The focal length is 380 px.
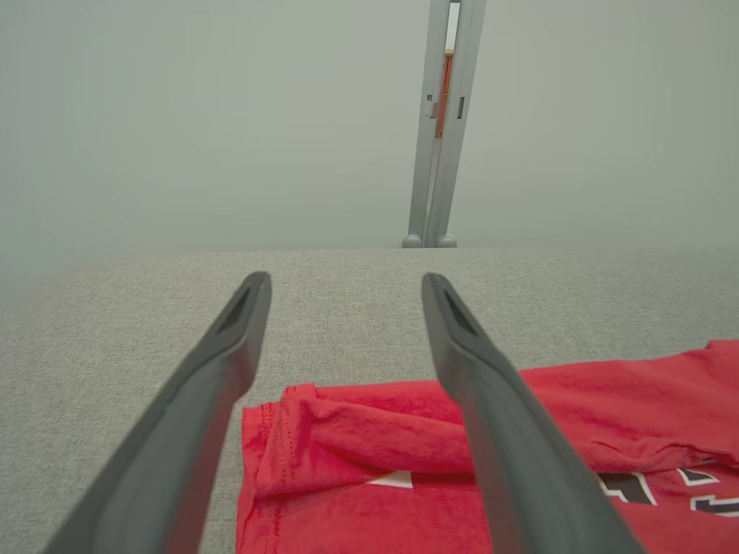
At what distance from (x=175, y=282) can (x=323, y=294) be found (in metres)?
0.154

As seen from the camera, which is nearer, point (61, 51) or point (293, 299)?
point (293, 299)

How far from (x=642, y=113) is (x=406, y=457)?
0.766 m

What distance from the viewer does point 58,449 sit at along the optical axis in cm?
21.0

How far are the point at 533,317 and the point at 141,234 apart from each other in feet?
2.337

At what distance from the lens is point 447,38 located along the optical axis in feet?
1.950

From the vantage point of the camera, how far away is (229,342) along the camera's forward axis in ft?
0.253

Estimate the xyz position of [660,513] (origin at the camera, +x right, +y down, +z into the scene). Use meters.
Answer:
(0.147, 0.120, 0.200)

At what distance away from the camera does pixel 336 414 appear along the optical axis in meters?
0.193

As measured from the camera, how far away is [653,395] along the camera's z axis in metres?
0.251

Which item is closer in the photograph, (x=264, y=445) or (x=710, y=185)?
(x=264, y=445)

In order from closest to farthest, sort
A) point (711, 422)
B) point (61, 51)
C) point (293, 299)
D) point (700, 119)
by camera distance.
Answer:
point (711, 422) < point (293, 299) < point (61, 51) < point (700, 119)

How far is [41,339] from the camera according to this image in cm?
29.0

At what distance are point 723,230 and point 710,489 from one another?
33.84 inches

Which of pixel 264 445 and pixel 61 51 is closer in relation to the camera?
pixel 264 445

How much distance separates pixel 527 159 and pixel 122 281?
2.216 ft

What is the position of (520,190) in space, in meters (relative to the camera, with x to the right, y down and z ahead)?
(0.286, -0.166, 0.736)

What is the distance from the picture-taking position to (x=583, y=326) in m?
0.329

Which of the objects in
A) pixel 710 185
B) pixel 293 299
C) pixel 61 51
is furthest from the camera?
pixel 710 185

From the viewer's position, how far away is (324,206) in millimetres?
724

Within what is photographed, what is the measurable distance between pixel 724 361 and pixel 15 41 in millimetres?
950

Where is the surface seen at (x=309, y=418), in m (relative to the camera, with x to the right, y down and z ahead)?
(-0.030, 0.071, 0.190)

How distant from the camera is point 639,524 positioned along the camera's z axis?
194mm
